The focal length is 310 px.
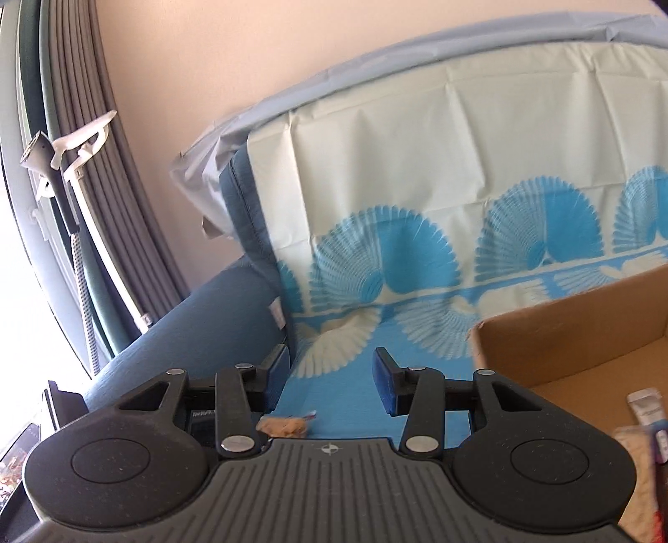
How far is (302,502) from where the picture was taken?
0.042 m

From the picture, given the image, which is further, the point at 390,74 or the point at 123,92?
the point at 123,92

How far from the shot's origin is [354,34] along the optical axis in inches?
21.93

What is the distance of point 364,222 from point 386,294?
0.424 ft

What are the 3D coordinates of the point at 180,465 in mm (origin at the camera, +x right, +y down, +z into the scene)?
(-28, 35, 47)

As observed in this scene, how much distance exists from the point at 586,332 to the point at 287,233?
50.1 cm

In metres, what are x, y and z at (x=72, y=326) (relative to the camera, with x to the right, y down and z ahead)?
(-0.856, 0.153, 0.766)

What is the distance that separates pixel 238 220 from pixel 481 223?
0.451 meters

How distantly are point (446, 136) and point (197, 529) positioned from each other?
21.91 inches

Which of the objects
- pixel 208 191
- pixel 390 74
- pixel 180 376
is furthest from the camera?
pixel 208 191

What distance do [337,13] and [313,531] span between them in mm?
840

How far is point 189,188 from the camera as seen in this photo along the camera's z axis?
0.672 meters

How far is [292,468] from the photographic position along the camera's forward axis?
0.050m

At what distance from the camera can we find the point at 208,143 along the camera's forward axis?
631 millimetres

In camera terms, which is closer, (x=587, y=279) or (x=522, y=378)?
(x=522, y=378)

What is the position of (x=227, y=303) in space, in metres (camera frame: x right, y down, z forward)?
(-0.169, 0.037, 0.495)

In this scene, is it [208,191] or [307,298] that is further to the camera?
[208,191]

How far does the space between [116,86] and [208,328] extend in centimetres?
96.4

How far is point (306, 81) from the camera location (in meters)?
0.533

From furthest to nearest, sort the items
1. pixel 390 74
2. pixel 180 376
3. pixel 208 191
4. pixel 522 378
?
pixel 208 191 → pixel 390 74 → pixel 522 378 → pixel 180 376

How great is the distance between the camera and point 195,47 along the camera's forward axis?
0.636 metres

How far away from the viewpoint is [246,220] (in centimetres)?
59.8

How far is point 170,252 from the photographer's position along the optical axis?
929mm
